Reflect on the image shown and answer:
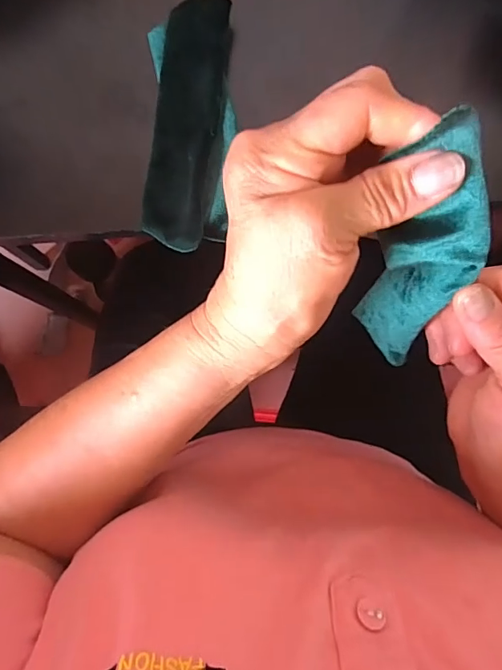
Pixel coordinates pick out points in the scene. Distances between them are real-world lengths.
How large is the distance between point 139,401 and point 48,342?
3.095 feet

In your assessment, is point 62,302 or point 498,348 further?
point 62,302

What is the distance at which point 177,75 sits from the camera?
1.011 feet

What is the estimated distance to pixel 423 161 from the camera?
175mm

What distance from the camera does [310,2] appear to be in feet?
1.81

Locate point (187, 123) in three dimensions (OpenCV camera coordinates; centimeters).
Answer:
(-4.3, -14.2, 30.3)

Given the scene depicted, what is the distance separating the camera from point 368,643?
193 millimetres

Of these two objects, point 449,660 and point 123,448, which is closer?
point 449,660

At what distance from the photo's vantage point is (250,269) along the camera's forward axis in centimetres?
18.3

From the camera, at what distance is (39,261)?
1015 mm

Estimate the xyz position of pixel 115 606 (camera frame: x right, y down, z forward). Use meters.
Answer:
(-0.056, 0.112, 0.191)

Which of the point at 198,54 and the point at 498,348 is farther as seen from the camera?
the point at 198,54

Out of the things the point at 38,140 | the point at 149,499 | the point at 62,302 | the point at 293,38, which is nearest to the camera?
the point at 149,499

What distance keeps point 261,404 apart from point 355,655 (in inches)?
15.46

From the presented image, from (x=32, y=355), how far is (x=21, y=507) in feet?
2.94

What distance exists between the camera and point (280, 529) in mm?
244

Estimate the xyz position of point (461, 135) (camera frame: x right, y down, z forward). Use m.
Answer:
(0.075, -0.071, 0.164)

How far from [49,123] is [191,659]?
2.299 ft

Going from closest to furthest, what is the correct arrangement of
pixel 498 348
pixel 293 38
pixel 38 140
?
pixel 498 348, pixel 293 38, pixel 38 140

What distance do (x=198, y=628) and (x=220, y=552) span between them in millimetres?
43

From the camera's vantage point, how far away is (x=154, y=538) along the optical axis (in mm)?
231

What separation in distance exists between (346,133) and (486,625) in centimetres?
21.5

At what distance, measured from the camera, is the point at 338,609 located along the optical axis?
0.20 metres
